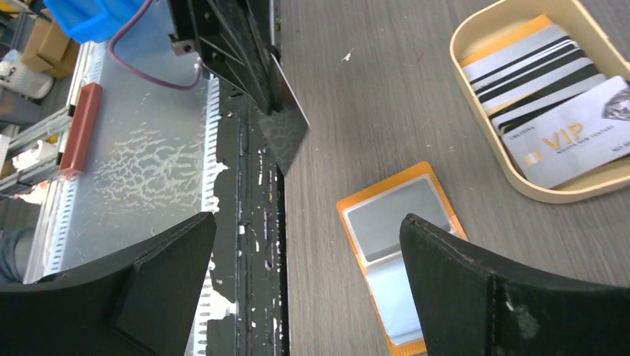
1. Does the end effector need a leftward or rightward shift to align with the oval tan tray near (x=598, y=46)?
Right
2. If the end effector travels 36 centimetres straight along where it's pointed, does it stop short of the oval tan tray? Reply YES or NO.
NO
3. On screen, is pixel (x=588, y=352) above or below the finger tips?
Below
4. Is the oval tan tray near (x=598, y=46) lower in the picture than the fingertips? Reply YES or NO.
NO
